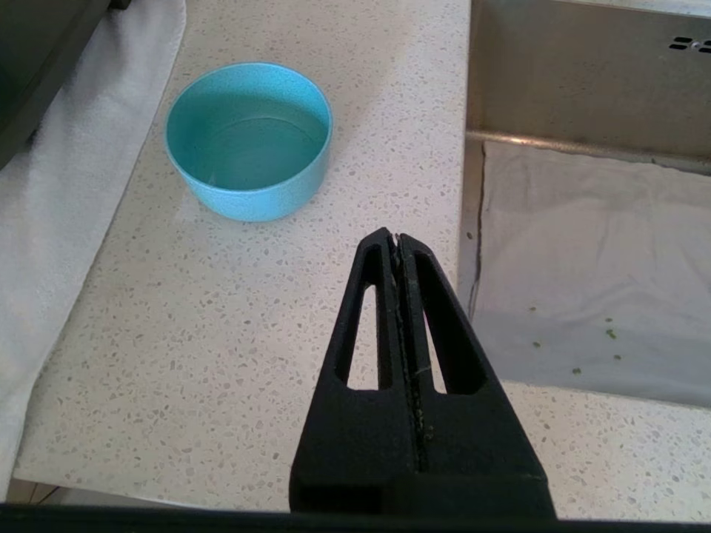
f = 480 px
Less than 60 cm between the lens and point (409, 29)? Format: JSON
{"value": true}
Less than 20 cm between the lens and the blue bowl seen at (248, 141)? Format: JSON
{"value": false}
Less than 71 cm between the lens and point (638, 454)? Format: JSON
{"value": true}
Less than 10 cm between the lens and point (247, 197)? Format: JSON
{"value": false}
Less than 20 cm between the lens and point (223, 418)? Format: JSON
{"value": false}
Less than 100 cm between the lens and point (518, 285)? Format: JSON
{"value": true}
